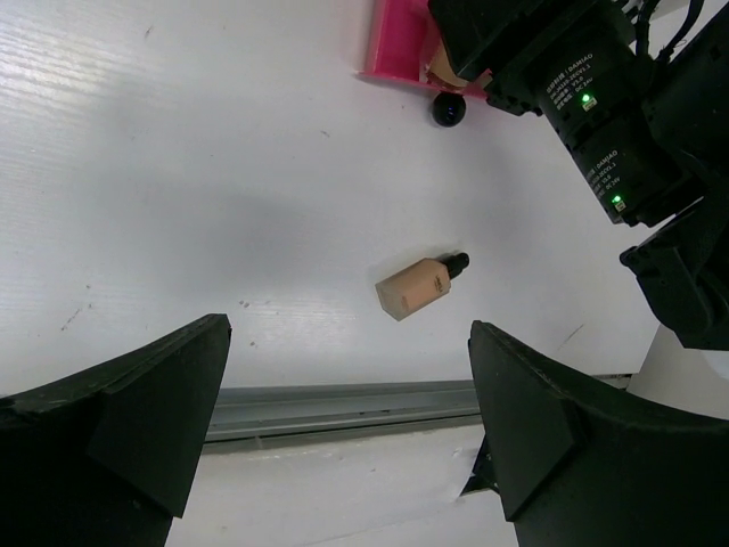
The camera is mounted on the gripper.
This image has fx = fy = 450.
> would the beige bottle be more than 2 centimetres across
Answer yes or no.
Yes
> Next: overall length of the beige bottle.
10.4 centimetres
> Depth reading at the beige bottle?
43.7 centimetres
